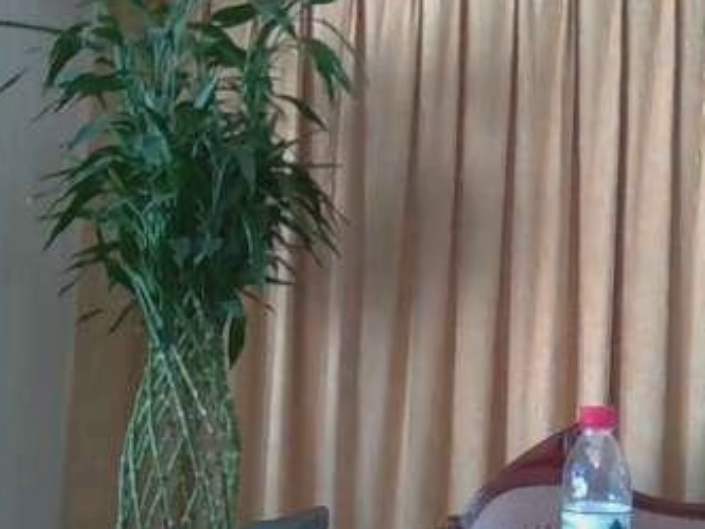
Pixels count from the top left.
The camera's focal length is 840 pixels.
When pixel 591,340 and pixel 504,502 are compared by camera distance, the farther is pixel 591,340.
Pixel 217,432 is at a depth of 2.2 m.
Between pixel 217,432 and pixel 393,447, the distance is 0.8 m.
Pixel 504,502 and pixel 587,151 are 1.2 m apart.
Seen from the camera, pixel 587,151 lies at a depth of 2.7 m.
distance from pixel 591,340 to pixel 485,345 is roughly 0.3 m
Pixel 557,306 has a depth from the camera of 2.6 m.
